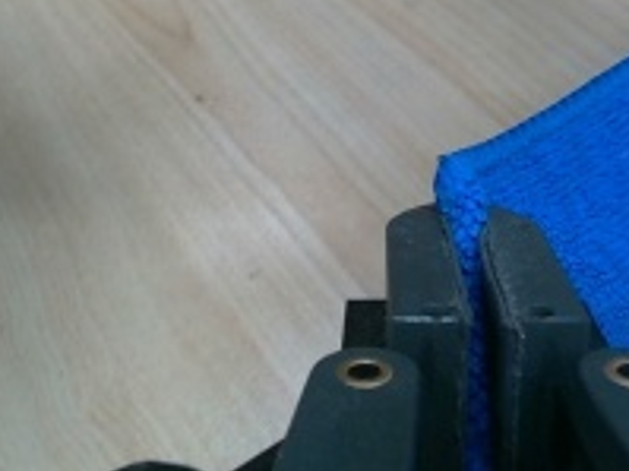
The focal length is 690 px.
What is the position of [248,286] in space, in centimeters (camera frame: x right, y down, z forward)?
(-1.6, 1.2, 17.5)

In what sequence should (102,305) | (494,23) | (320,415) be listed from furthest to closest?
1. (494,23)
2. (102,305)
3. (320,415)

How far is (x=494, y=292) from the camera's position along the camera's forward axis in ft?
0.271

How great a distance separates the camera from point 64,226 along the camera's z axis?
0.618 feet

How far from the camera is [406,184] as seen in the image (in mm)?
190

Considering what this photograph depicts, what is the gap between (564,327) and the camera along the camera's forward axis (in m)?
0.073

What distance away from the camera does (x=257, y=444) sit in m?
0.152

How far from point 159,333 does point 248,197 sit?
44 millimetres

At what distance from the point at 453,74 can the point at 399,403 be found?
16.6 centimetres

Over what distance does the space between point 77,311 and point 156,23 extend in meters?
0.106

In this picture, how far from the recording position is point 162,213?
0.619 feet

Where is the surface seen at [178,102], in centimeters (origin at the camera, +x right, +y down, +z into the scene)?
(-4.0, -4.0, 21.1)

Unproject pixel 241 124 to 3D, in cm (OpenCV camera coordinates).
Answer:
(-2.1, -3.3, 20.5)

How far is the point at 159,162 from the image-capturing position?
0.652 ft

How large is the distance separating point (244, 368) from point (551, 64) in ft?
0.445

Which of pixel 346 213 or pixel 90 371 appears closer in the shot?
pixel 90 371

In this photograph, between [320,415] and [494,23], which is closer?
[320,415]

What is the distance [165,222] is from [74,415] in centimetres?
5.3

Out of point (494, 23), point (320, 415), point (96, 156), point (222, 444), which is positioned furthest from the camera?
point (494, 23)

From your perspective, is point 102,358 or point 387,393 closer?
point 387,393

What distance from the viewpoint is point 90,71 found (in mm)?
221

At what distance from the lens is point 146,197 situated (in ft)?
0.630
